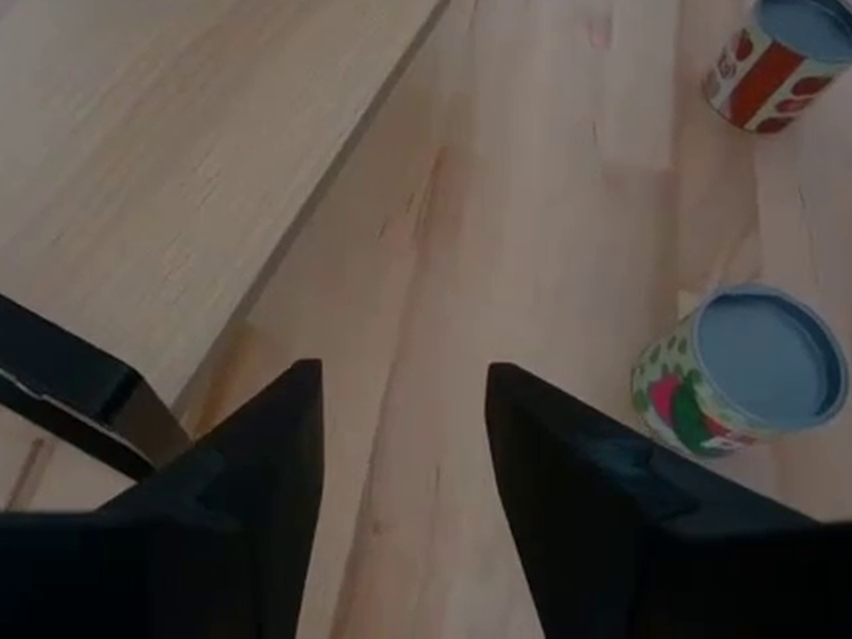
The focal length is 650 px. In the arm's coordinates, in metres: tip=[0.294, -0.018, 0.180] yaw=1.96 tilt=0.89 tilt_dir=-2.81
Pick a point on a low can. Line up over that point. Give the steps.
Low can: at (741, 379)
Where the gripper would land: (352, 562)
Gap right in the picture ≈ 0.157 m
Gap up in the picture ≈ 0.063 m
Picture right, in the arm's axes = (cos(yaw), sin(yaw)) = (cos(1.96), sin(1.96)) = (-0.379, 0.925)
Picture up, in the arm's axes = (-sin(yaw), cos(yaw)) = (-0.925, -0.379)
Move = gap right × picture right + gap up × picture up = 0.157 × (-0.379, 0.925) + 0.063 × (-0.925, -0.379) = (-0.118, 0.121) m
New position = tip + move = (0.294, -0.018) + (-0.118, 0.121) = (0.176, 0.103) m
Length of the move = √((-0.118)² + 0.121²) = 0.169 m
Lined up already (within 0.02 m)? 0.169 ≥ 0.02, so no
